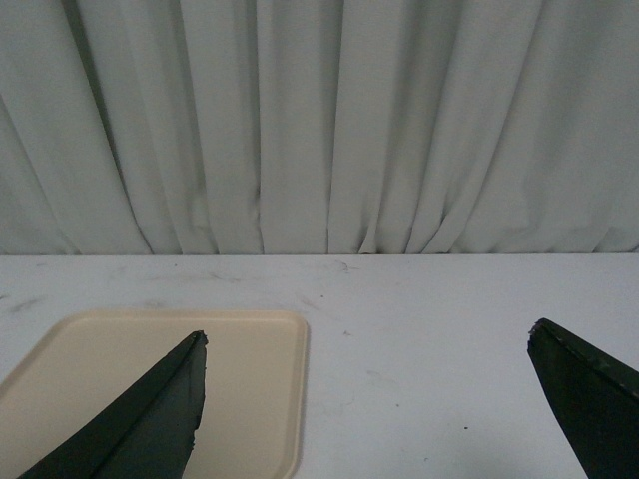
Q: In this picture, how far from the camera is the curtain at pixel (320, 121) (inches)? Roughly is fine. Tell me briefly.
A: Looks like 19 inches.
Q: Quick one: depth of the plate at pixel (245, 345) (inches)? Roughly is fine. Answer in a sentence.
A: Its depth is about 18 inches.
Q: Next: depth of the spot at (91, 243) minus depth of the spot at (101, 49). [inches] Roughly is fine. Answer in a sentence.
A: The gap is 7 inches.
